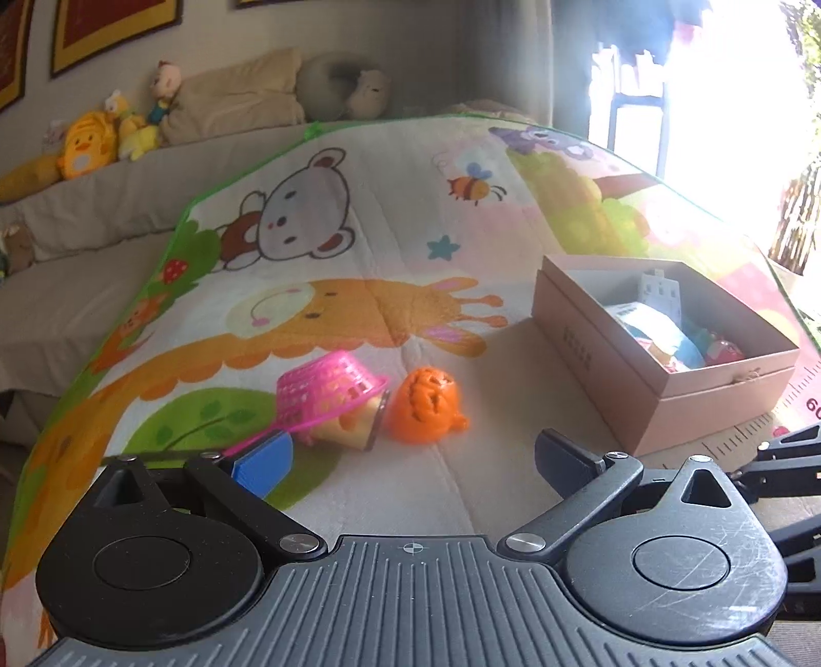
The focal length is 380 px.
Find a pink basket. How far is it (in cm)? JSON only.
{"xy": [326, 388], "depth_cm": 20.7}
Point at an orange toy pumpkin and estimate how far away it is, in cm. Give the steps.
Location: (423, 413)
Edges: (387, 421), (459, 392)
Size in the image = sqrt((459 - 387)**2 + (421 - 392)**2) = 78 px
True size ~ 5.1 cm
Distance from the camera = focal length * true size / size in the image = 380 * 5.1 / 78 = 24.8 cm
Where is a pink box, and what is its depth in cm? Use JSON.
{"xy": [651, 408], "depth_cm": 19.8}
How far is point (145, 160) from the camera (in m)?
0.91
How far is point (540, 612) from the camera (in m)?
0.04
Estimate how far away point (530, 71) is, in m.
0.71
